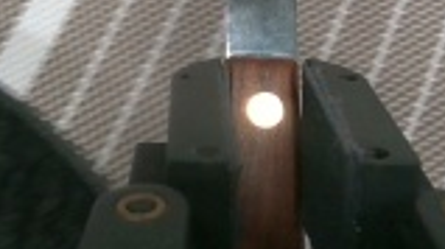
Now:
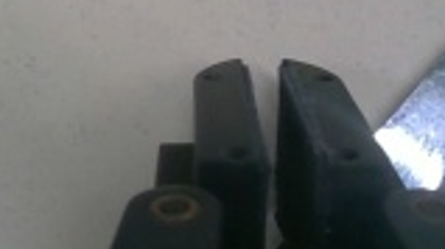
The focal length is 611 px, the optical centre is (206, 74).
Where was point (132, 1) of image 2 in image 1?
out of view
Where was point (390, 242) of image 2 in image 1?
on the gripper
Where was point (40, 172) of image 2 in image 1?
out of view
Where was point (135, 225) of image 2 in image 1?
on the gripper
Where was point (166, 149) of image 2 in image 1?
on the gripper
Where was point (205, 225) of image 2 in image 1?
on the gripper
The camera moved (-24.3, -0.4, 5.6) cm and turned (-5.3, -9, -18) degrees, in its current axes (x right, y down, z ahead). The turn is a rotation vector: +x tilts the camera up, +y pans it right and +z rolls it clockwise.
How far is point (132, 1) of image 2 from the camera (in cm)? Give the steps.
Same point in image 1: out of view, so can't triangulate
Depth ≈ 12.1 cm
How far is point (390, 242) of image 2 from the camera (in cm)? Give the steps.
Same point in image 1: it moves with the camera, so can't triangulate
Depth ≈ 6.7 cm
